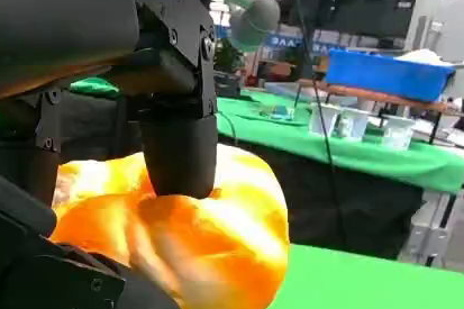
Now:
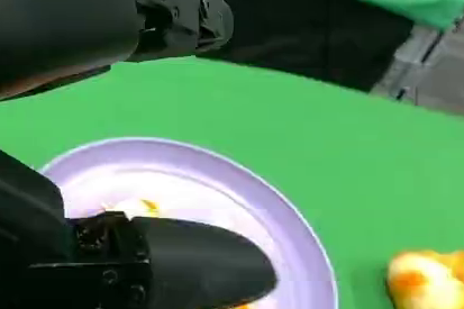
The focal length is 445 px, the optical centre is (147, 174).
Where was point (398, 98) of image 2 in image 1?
[426, 265]
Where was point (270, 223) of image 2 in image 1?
out of view
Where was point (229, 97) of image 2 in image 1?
hidden
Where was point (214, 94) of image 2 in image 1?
hidden
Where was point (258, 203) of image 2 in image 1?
out of view
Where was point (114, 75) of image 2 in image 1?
hidden
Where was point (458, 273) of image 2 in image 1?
out of view
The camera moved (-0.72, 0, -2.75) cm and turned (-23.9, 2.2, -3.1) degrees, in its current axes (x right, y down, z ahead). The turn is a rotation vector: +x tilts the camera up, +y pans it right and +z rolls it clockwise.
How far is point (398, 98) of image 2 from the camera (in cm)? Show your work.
Same point in image 1: (426, 265)
Lens distortion: small
With the camera's turn undone = (426, 265) rotated by (23.9, -2.2, 3.1) degrees = (402, 91)
Disparity in y = 91 - 98 = -7 px, too small to triangulate
Depth ~ 91.0 cm
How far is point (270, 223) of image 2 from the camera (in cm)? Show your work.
Same point in image 1: out of view, so can't triangulate
Depth ~ 31.2 cm
